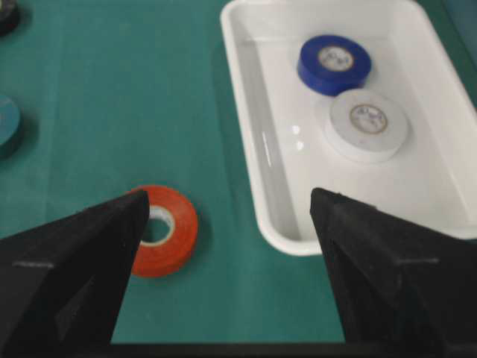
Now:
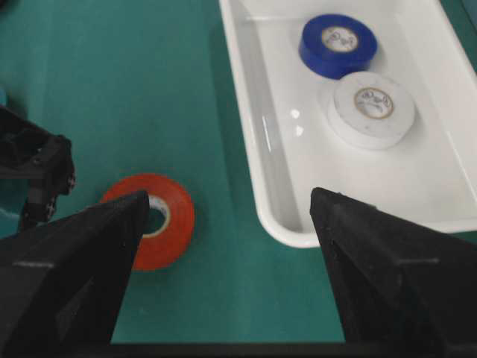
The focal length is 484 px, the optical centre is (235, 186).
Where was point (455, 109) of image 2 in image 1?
[446, 124]
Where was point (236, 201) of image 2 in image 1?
[238, 212]
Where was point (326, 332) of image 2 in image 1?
[324, 337]
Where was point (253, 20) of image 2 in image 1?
[253, 40]
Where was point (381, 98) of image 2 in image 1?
[376, 114]
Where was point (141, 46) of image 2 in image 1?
[146, 66]
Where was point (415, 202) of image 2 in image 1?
[409, 213]
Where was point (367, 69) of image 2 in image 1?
[361, 87]
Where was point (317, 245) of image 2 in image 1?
[316, 251]
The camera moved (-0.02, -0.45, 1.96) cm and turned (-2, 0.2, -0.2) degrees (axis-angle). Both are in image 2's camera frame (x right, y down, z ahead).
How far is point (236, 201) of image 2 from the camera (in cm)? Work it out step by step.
Match in image 1: (238, 212)
Lens distortion: small
With the camera's turn undone = (238, 212) rotated by (2, -0.2, 0.2) degrees = (236, 195)
Shift in y = 195 - 201 = -6 px, too small to triangulate
Depth: about 40.4 cm
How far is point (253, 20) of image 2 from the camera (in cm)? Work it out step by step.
Match in image 1: (253, 40)
Lens distortion: small
With the camera's turn undone = (253, 40) rotated by (2, -0.2, 0.2) degrees = (252, 21)
Shift in x = 252 - 253 = -1 px, too small to triangulate
Depth: about 50.9 cm
